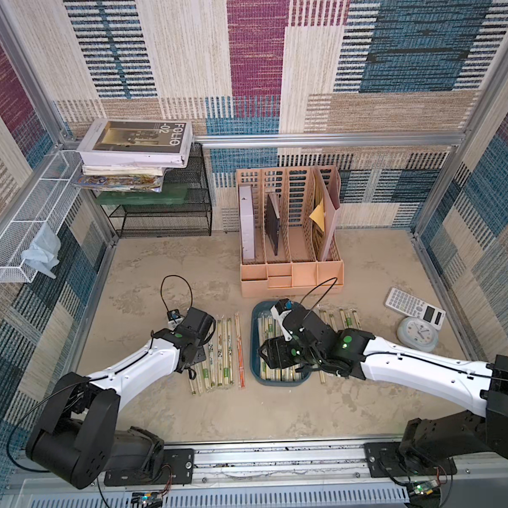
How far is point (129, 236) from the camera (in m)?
1.278
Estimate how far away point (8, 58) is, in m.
0.762
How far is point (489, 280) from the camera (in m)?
0.911
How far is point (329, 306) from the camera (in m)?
1.022
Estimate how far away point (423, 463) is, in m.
0.658
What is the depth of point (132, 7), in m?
0.714
